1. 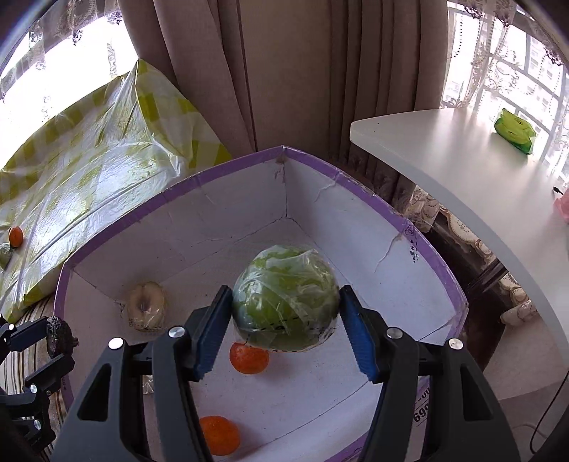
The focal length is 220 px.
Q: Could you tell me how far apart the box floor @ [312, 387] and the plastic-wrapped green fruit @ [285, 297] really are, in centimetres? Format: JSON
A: {"estimate_cm": 15.4}
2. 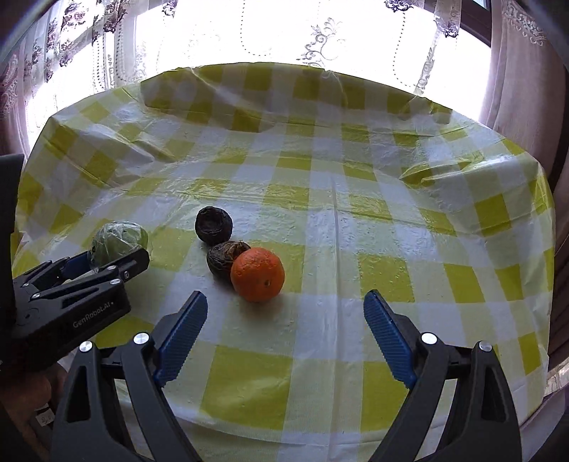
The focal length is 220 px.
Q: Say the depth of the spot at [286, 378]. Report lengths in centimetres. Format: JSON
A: {"estimate_cm": 12.9}
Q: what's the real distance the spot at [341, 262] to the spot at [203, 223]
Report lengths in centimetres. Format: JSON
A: {"estimate_cm": 14.0}
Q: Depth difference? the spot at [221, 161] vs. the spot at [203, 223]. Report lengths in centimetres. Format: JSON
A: {"estimate_cm": 15.0}
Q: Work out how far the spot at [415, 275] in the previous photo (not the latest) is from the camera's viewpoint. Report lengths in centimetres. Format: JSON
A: {"estimate_cm": 16.1}
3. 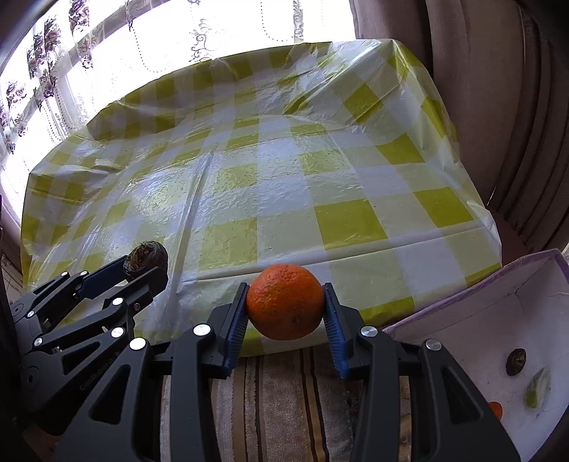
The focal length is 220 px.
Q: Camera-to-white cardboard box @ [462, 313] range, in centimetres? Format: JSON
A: {"estimate_cm": 14.5}
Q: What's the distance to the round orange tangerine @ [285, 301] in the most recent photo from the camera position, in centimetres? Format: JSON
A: {"estimate_cm": 9.7}
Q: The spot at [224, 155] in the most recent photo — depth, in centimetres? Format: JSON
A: {"estimate_cm": 32.8}
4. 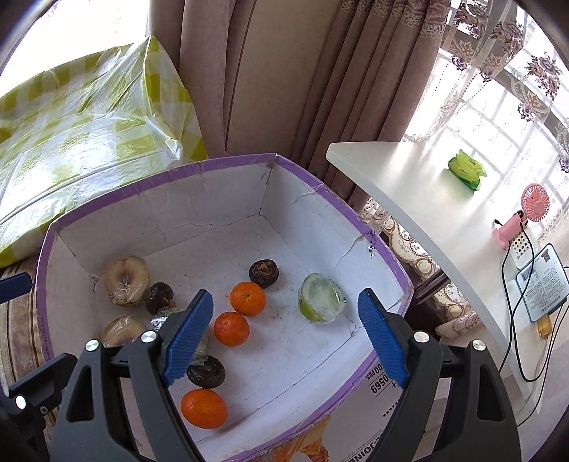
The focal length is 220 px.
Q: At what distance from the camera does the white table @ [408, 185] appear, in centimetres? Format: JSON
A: {"estimate_cm": 32.0}
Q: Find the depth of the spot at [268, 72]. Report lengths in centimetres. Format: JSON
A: {"estimate_cm": 53.1}
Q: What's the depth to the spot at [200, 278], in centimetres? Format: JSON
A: {"estimate_cm": 26.4}
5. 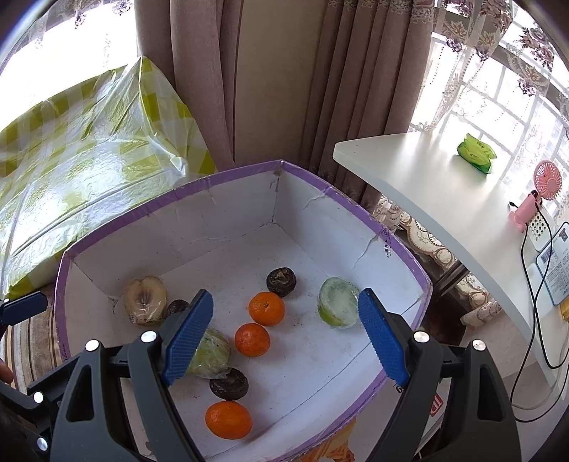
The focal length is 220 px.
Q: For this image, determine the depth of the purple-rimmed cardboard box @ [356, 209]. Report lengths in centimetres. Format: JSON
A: {"estimate_cm": 23.8}
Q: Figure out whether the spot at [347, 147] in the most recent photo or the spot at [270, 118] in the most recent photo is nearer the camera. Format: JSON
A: {"estimate": "spot at [347, 147] in the most recent photo"}
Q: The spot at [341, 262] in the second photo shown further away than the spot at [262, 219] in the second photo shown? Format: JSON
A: {"estimate": false}
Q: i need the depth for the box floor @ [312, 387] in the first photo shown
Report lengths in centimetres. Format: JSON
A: {"estimate_cm": 18.1}
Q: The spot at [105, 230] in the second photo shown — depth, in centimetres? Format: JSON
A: {"estimate_cm": 14.0}
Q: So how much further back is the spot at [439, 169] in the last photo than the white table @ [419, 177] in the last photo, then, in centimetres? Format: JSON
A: {"estimate_cm": 5.3}
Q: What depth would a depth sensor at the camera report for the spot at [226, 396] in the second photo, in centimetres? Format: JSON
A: {"estimate_cm": 11.6}
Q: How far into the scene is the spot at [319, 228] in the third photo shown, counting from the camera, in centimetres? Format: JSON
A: {"estimate_cm": 19.7}
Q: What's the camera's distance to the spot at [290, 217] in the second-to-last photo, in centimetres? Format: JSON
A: {"estimate_cm": 31.6}
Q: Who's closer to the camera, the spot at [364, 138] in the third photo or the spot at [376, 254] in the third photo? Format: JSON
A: {"estimate": "spot at [376, 254] in the third photo"}
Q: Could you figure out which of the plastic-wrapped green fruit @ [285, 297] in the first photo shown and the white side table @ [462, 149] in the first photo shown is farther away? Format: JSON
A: {"estimate": "white side table"}
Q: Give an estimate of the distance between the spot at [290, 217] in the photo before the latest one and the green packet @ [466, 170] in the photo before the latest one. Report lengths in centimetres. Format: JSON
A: {"estimate_cm": 62.7}
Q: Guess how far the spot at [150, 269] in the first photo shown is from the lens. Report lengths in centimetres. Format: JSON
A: {"estimate_cm": 24.0}
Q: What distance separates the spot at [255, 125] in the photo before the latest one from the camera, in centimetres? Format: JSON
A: {"estimate_cm": 66.2}
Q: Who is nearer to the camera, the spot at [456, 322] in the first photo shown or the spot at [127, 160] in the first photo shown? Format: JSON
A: {"estimate": "spot at [456, 322] in the first photo shown"}
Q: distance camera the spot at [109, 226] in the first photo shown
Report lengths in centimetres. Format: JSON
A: {"estimate_cm": 17.4}
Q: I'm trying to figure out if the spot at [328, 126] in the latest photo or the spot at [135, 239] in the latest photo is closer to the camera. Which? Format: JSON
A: {"estimate": "spot at [135, 239] in the latest photo"}
